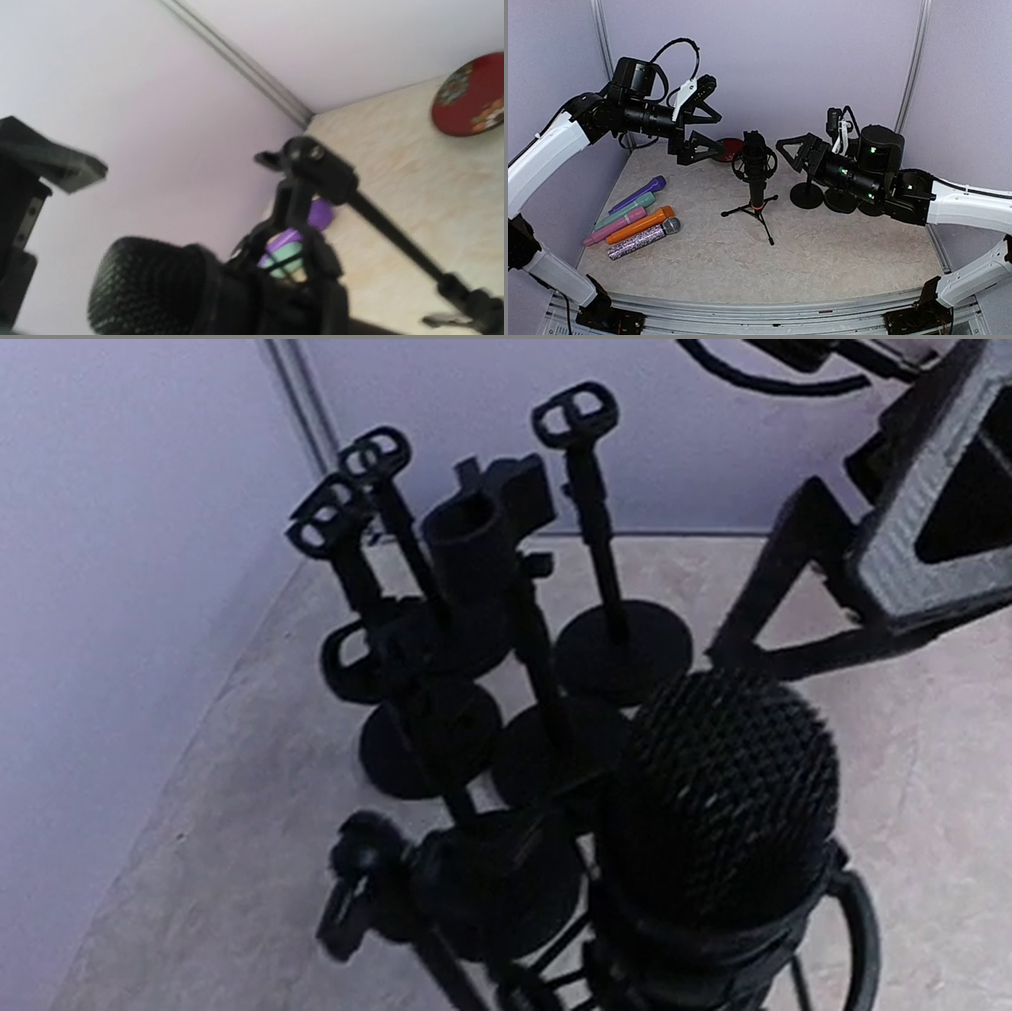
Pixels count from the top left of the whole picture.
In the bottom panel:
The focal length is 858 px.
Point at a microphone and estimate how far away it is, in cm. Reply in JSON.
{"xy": [712, 828], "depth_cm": 14.3}
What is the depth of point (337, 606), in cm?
81.1
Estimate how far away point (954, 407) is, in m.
0.16
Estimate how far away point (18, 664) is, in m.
0.54
